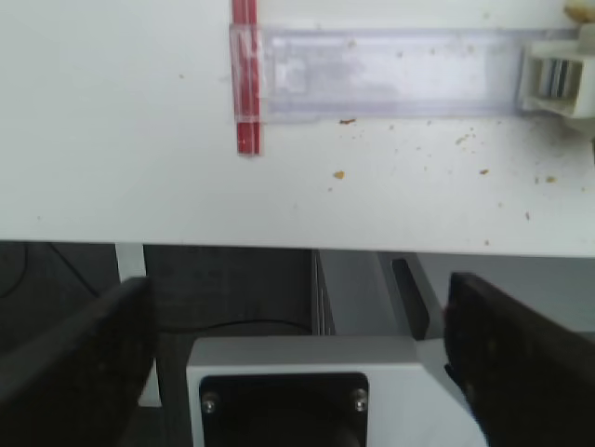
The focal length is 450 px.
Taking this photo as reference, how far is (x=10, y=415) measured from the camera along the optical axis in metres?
0.063

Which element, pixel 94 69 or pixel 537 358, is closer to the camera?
pixel 537 358

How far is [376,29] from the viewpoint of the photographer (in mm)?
190

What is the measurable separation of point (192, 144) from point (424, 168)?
108 millimetres

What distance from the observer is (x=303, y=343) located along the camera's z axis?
240 millimetres

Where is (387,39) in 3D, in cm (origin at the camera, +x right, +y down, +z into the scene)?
(3.7, -6.8, 19.2)

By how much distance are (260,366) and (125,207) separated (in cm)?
10.2

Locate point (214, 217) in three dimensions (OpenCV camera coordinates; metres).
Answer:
(-0.041, 0.008, 0.224)

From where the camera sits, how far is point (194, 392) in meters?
0.226

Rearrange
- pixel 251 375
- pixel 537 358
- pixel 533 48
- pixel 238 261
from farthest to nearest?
pixel 238 261 → pixel 251 375 → pixel 533 48 → pixel 537 358

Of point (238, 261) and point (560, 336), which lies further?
point (238, 261)

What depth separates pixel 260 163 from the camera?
21.4 cm

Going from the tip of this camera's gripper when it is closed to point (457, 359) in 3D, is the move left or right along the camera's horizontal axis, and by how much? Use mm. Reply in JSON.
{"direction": "right", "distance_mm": 38}

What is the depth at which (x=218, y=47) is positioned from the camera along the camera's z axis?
0.196 metres

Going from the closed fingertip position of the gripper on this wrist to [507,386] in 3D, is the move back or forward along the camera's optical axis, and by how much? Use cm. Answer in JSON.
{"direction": "back", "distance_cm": 3.0}

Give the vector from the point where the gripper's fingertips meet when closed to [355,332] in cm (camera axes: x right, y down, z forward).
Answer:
(7.7, 15.1, 50.4)

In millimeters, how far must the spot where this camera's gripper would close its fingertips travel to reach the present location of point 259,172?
105

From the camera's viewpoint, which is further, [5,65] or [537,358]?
[5,65]

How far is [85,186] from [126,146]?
30mm

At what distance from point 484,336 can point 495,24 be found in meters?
0.141

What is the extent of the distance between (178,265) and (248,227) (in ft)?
2.971

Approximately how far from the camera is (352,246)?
0.228 metres

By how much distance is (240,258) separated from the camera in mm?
1064

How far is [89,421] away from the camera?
87mm

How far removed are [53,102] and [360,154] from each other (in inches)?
5.55

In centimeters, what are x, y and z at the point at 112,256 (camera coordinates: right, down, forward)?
(-44.5, 13.1, 109.9)

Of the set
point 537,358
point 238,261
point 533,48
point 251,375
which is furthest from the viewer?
point 238,261
